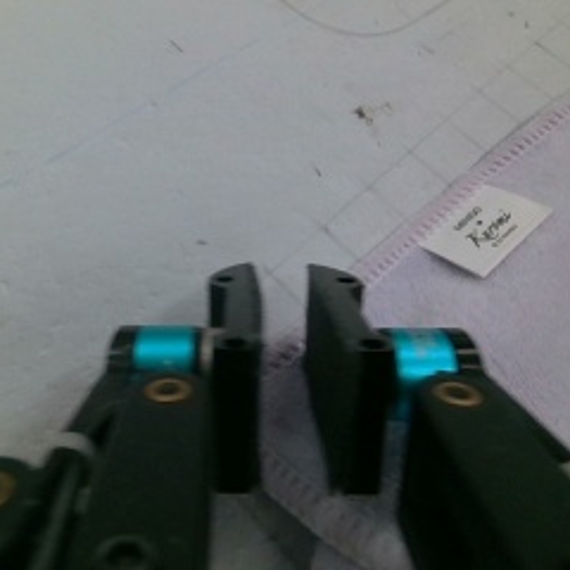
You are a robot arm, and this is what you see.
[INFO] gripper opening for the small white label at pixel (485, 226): 1.7 cm
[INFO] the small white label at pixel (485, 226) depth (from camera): 13.5 cm
